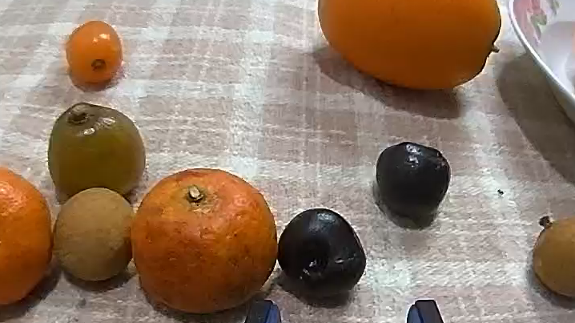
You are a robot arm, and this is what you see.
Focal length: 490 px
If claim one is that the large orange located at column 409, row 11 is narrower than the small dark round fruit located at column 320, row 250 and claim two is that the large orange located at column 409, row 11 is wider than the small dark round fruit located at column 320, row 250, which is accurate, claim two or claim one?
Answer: Claim two
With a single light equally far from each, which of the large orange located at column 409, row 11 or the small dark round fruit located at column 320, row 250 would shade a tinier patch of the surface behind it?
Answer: The small dark round fruit
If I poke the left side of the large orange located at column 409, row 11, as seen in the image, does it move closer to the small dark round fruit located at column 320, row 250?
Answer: No
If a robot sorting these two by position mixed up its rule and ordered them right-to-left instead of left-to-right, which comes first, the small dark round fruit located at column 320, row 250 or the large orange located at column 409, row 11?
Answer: The large orange
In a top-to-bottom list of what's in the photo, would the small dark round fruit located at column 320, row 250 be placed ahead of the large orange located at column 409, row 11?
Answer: No
